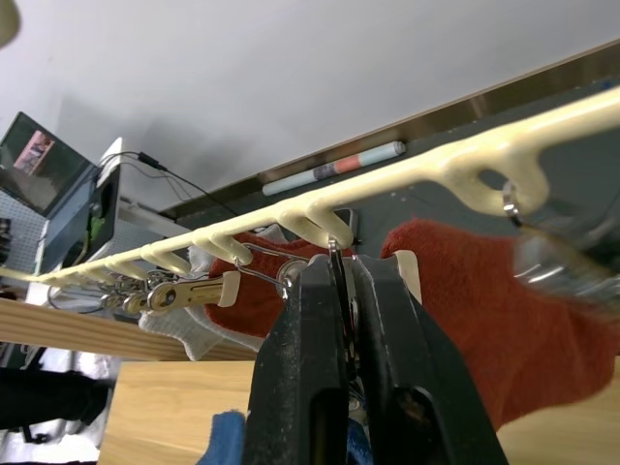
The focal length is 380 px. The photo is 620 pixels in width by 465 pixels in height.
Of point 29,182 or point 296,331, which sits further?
point 29,182

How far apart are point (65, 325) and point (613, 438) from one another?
0.532m

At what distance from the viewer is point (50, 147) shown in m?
1.144

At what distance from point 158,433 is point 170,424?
2.6 centimetres

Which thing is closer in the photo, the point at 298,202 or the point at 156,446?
the point at 298,202

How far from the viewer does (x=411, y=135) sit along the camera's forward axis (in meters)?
1.151

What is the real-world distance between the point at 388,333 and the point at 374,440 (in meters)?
0.018

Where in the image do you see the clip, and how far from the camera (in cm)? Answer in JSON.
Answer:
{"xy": [334, 261], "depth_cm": 9.0}

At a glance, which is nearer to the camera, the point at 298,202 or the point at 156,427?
the point at 298,202

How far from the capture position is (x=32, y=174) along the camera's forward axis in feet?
3.854

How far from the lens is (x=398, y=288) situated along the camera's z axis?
0.076 meters

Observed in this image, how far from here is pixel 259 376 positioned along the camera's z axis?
0.064 metres

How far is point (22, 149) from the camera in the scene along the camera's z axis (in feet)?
3.719

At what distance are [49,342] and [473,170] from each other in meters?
0.522

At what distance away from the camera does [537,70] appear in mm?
892

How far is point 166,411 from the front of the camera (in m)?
0.484

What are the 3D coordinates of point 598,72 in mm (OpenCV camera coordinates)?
(682, -371, 868)

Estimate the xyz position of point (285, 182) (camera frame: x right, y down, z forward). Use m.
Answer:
(-0.086, -0.176, 1.405)
